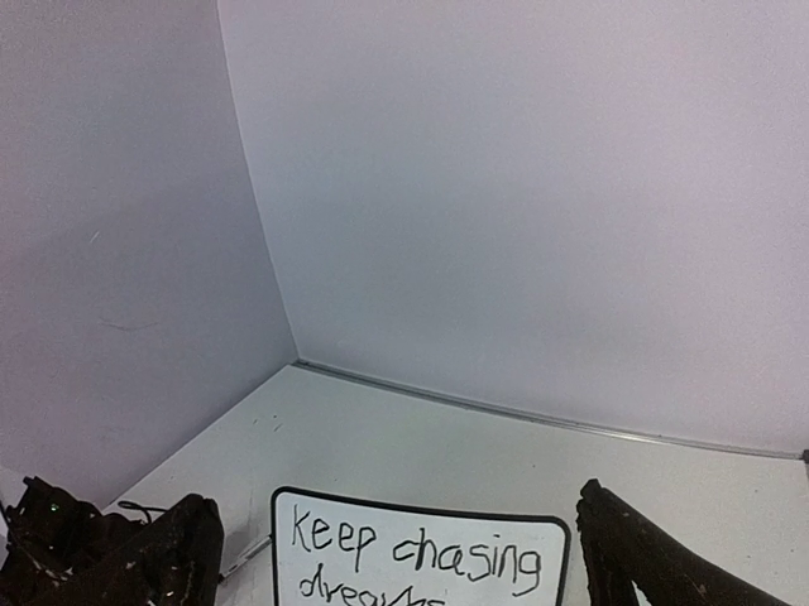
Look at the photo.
| the whiteboard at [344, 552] separation from fingertips (mm) | 354 |
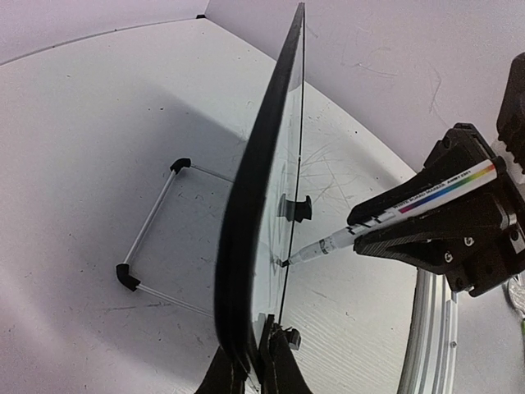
| the marker separation from fingertips (mm) | 124 |
